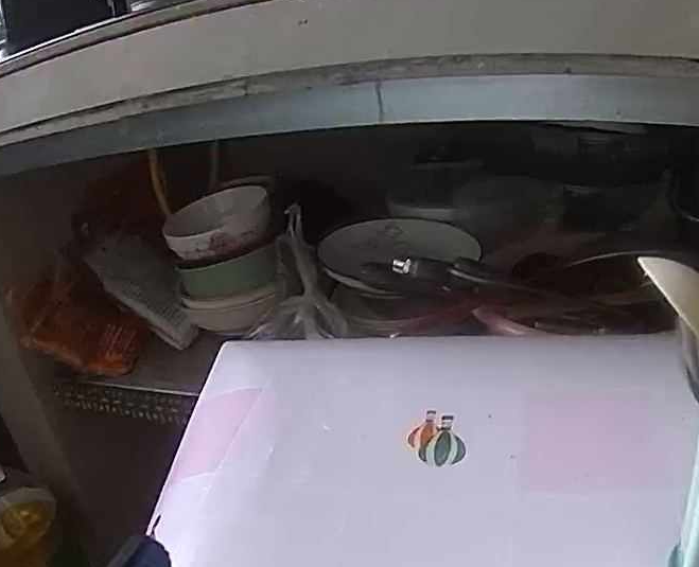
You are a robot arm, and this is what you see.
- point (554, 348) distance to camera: 19.2 inches.
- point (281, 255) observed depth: 31.6 inches.
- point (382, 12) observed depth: 15.8 inches.
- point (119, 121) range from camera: 22.0 inches.
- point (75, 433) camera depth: 34.5 inches.
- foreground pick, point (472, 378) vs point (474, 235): Point (472, 378).
